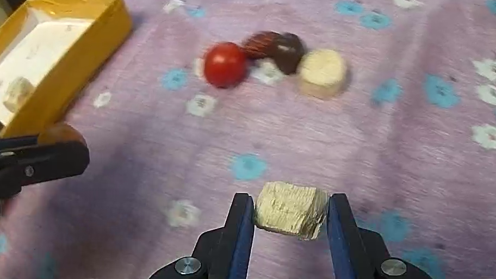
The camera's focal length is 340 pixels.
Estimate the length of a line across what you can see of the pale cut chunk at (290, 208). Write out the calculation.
Actual span ≈ 1.8 cm
Edge pixels: (284, 235), (296, 185)
Span in the image = √((296 - 284)² + (235 - 185)²) = 51 px
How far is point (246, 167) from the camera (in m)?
0.186
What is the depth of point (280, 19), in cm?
26.6
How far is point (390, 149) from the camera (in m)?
0.176
